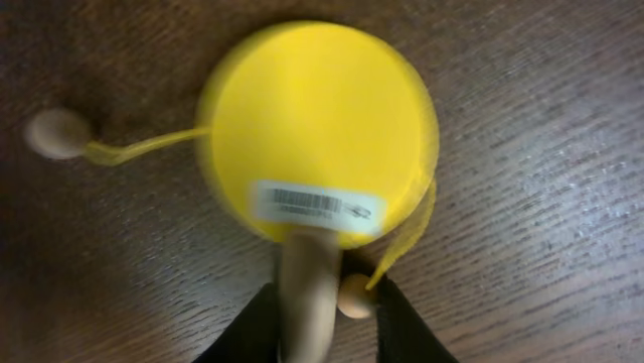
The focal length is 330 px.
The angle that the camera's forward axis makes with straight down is 21 deg.
